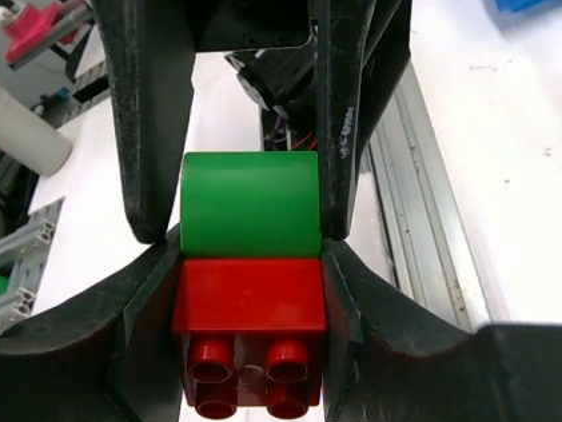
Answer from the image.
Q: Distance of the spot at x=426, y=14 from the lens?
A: 602 millimeters
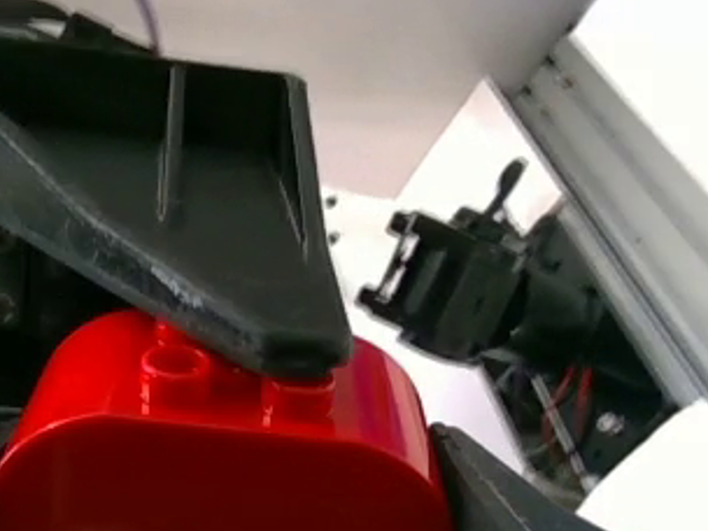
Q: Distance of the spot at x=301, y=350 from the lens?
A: 113 millimeters
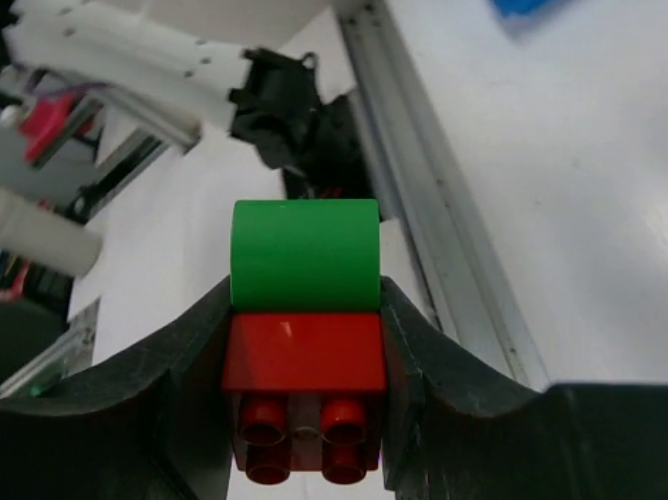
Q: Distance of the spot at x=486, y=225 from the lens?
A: 446 millimeters
